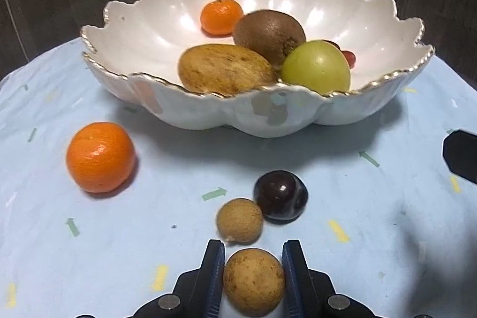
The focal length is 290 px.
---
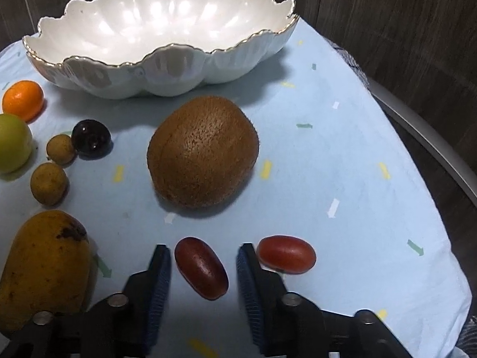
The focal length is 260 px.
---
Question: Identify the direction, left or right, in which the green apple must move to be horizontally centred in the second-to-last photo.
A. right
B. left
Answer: B

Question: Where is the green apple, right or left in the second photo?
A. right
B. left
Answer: B

